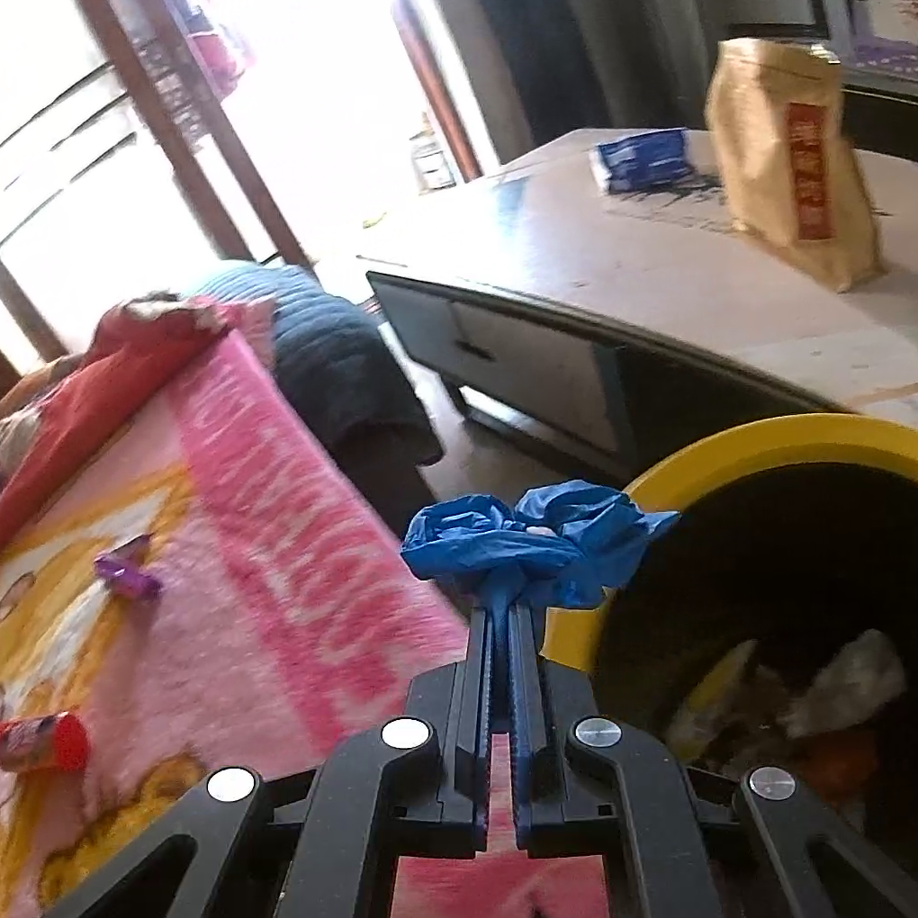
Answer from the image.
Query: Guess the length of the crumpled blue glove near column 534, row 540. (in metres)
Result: 0.065 metres
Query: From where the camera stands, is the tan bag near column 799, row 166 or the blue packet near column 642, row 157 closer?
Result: the tan bag
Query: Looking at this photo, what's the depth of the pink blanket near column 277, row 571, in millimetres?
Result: 263 millimetres
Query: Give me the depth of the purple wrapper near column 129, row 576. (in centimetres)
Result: 27.4 centimetres
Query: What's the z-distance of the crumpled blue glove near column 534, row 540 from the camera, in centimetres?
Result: 13.1 centimetres
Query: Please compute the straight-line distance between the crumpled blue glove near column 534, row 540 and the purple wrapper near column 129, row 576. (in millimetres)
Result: 268 millimetres
